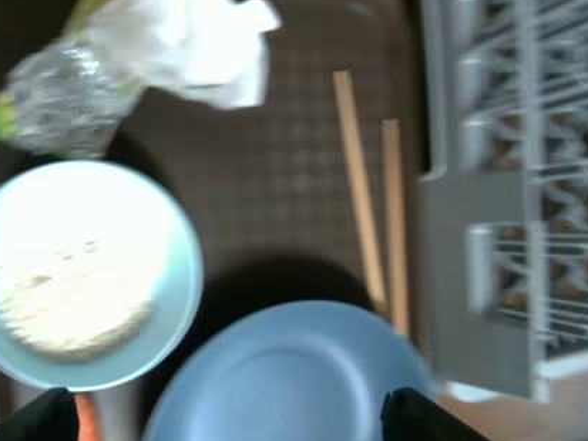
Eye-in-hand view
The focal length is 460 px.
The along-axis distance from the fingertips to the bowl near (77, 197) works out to 16.7 cm.
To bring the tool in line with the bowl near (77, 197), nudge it left.
